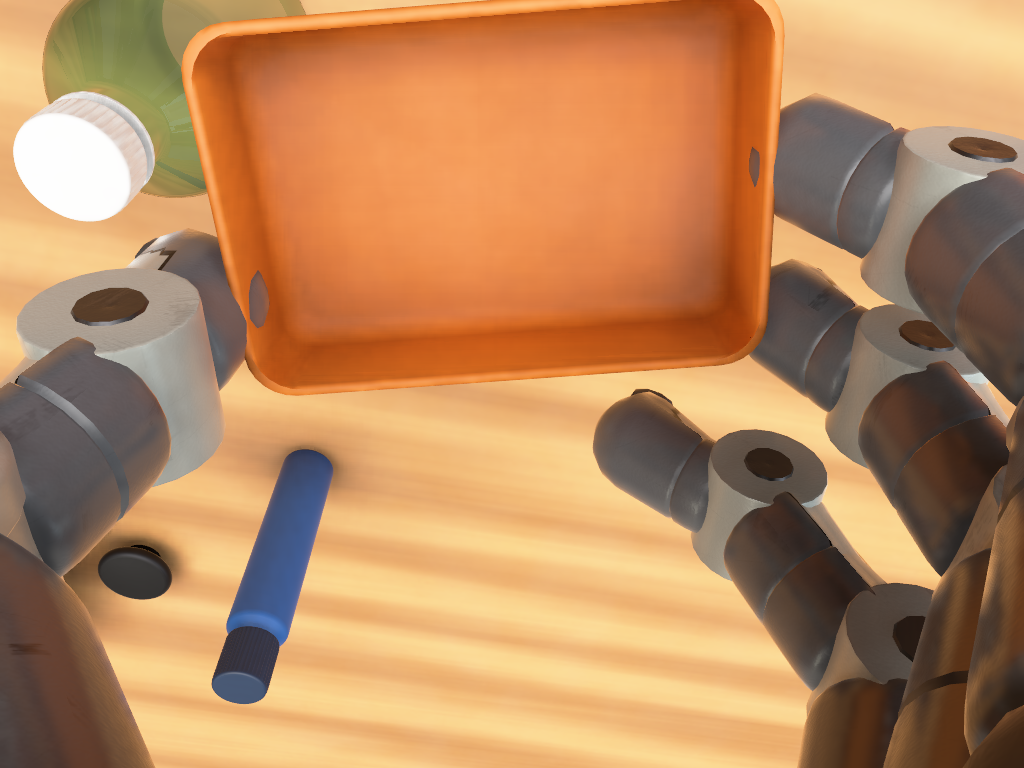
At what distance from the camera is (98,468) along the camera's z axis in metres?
0.110

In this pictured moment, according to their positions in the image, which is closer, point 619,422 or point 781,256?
point 619,422

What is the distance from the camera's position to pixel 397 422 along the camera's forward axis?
0.419m

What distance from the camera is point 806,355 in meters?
0.144

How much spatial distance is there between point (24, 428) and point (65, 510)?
1.1cm

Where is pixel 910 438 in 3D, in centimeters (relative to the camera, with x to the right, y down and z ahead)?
(5.8, 0.8, 12.1)

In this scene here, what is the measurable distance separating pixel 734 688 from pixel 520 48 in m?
0.495

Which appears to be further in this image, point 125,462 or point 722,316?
point 722,316

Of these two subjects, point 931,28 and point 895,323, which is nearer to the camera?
point 895,323

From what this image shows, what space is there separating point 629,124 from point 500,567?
0.362m

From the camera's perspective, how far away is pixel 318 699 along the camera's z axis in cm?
56.1

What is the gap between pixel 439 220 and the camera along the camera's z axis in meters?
0.161

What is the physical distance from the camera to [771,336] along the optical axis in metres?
0.149

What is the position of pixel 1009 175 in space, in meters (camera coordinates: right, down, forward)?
(0.064, -0.027, 0.108)

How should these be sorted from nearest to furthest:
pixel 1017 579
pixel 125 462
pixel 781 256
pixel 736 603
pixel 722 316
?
pixel 1017 579 → pixel 125 462 → pixel 722 316 → pixel 781 256 → pixel 736 603

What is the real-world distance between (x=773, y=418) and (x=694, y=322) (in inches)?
10.53

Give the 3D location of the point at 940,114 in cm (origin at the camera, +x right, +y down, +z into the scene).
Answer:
(16.5, -10.4, 32.4)

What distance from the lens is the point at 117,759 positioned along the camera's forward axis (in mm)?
74

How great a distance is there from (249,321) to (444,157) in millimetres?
47

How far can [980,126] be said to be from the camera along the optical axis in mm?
326

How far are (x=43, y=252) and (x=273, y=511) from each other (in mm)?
152

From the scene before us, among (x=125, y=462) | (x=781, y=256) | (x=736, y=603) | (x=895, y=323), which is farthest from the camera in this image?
(x=736, y=603)

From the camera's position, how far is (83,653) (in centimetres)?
8.3
